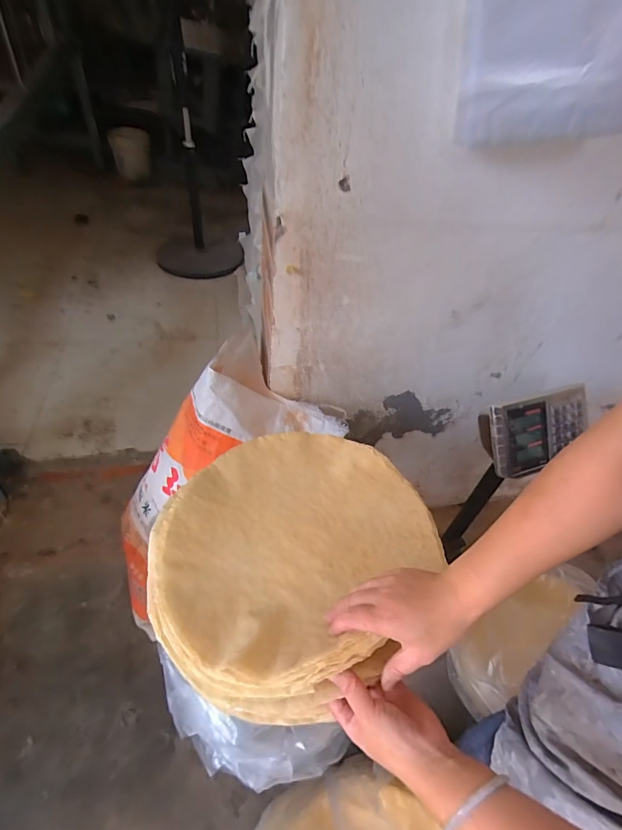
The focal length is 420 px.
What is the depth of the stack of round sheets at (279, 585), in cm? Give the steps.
Edges: (147, 567), (445, 567)
Real size ≈ 37.5 cm
Size in pixels = 445 − 147 = 298 px
Depth = focal length × real size / size in pixels = 420 × 37.5 / 298 = 52.9 cm
